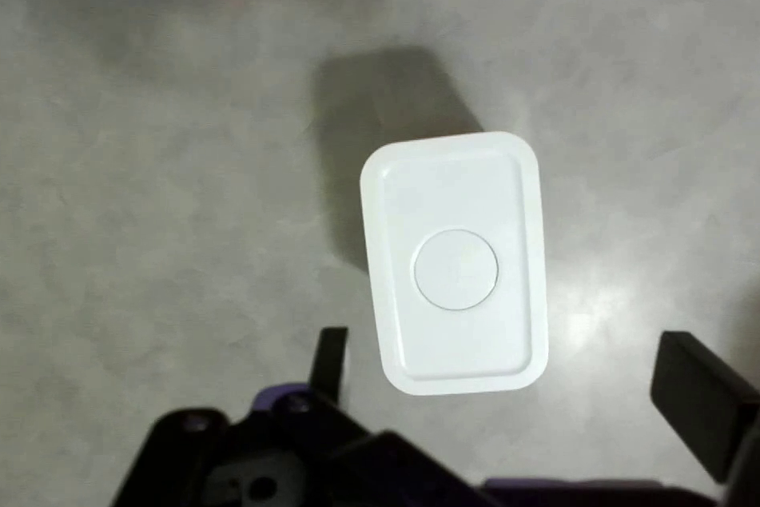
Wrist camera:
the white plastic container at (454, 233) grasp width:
0.105 m
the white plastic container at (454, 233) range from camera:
0.349 m
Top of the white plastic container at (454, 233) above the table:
0.169 m
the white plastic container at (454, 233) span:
0.160 m
